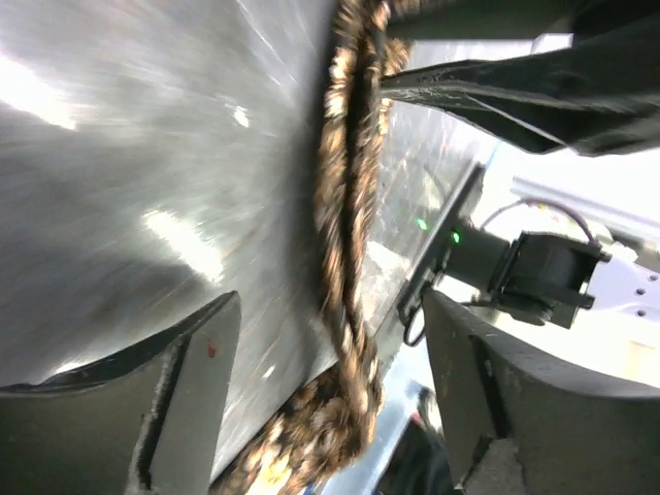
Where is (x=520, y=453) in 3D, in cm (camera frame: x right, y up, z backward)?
(3.3, -3.7, -7.2)

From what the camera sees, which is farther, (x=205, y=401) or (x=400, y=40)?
(x=400, y=40)

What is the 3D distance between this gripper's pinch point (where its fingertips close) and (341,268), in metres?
0.049

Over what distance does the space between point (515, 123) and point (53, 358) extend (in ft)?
0.619

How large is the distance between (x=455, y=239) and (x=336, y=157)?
285 mm

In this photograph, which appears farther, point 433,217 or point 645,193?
point 645,193

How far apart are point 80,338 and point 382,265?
0.223 metres

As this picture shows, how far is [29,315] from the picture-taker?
0.097m

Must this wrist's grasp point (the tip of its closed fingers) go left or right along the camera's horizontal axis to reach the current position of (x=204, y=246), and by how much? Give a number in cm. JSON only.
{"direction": "left", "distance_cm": 4.3}

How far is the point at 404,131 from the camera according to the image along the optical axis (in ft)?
0.803

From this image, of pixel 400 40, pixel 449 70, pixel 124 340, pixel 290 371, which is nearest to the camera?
pixel 124 340

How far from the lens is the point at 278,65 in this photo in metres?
0.134

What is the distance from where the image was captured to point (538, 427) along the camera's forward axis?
0.066 meters

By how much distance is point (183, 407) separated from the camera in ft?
0.306

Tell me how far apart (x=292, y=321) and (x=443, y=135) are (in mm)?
191

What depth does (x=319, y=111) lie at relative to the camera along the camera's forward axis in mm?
164

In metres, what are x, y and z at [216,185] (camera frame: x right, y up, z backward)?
(-0.039, 0.021, -0.132)

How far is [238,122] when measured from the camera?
0.426ft

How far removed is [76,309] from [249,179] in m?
0.068

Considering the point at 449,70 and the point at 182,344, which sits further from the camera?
the point at 449,70

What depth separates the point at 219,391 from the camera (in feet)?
0.398

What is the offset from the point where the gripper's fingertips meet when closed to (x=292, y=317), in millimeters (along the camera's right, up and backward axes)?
(-22, -18, -67)

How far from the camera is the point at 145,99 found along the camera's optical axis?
100mm

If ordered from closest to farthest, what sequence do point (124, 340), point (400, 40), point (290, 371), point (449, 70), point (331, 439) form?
point (124, 340), point (449, 70), point (400, 40), point (290, 371), point (331, 439)

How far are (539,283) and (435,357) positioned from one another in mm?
277

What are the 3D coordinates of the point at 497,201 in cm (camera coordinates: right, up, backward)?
(24.4, 7.2, -60.9)

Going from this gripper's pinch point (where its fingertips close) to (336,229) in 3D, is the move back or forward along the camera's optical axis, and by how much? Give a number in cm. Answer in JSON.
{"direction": "forward", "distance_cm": 3.3}
